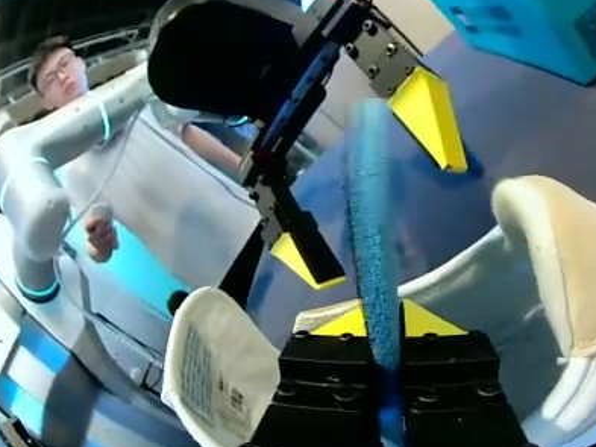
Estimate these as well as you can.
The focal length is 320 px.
Query: Which one is more distant from the lens: the point at <305, 208> or the point at <425, 50>?
Result: the point at <425, 50>
Query: From where this photo was taken, how far away is the point at <170, 302>? Roughly is fine.
Result: 1.95 metres
Query: need distance the point at <188, 279> to the point at <425, 50>
Roughly is fine.
Result: 1.69 metres
